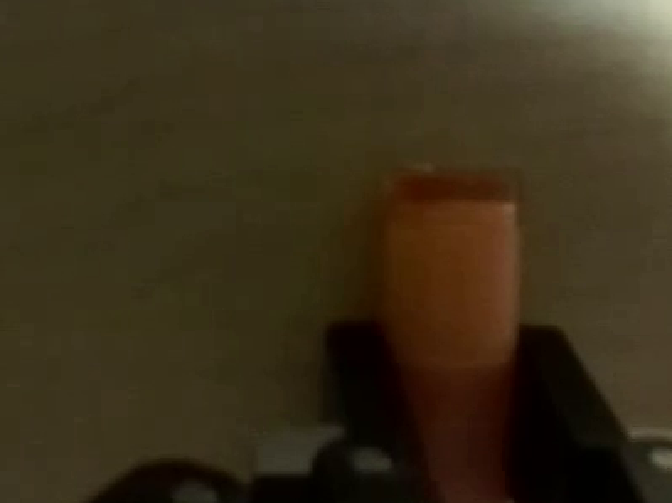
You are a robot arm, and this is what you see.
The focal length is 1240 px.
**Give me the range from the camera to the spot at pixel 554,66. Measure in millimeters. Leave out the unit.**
175

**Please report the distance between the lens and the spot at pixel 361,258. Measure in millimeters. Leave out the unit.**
174

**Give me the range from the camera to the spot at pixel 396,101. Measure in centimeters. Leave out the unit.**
17.1

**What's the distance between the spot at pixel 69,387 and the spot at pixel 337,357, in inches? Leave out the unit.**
1.6

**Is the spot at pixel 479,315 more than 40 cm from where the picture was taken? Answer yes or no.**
no

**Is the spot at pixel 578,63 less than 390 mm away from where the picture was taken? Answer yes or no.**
yes

